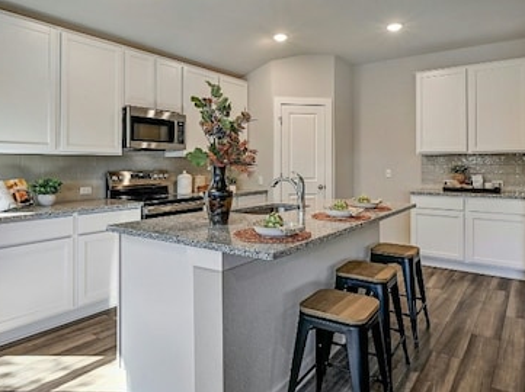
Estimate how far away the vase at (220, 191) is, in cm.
226.8
